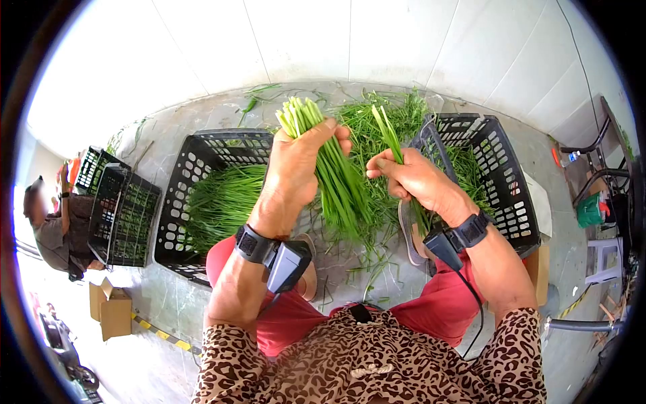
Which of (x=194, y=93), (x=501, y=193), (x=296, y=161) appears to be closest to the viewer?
(x=296, y=161)

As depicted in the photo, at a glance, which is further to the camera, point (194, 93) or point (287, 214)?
point (194, 93)

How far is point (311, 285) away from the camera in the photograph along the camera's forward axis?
1.895ft

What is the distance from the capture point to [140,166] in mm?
791

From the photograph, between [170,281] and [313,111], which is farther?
[170,281]

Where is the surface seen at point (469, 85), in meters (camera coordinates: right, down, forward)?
(0.736, -0.646, 0.765)

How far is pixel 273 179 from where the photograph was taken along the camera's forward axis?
21.0 centimetres

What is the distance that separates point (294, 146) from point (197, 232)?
2.060 ft

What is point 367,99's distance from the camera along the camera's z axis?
33.30 inches

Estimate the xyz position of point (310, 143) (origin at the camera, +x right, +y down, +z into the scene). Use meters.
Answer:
(-0.021, -0.068, 0.208)

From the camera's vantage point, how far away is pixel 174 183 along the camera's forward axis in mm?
515

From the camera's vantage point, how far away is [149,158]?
80.2cm

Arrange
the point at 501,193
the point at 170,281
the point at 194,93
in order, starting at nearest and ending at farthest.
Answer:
1. the point at 501,193
2. the point at 170,281
3. the point at 194,93

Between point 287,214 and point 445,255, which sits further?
point 445,255

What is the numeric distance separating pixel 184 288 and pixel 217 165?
537mm

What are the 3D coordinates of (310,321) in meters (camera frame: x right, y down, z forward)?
(-0.041, 0.228, 0.369)

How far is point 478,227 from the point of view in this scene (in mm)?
213

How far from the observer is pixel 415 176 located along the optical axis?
243 mm

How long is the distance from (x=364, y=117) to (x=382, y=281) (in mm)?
626

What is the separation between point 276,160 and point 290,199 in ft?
0.15

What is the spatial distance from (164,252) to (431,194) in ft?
2.39

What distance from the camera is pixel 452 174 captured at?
45.5 cm

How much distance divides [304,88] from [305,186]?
850 millimetres
